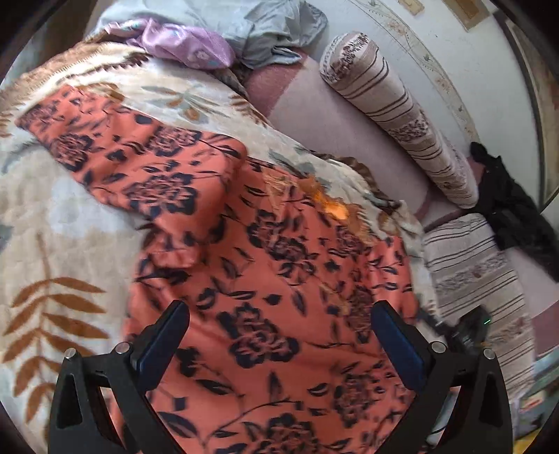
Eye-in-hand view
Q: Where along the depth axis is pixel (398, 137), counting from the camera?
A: Pixel (398, 137) sits about 480 mm away.
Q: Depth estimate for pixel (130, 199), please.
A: Close to 140 mm.
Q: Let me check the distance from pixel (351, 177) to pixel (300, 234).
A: That's roughly 348 mm.
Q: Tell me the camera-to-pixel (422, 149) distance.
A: Estimated at 462 mm.
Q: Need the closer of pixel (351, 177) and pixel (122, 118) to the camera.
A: Pixel (122, 118) is closest.
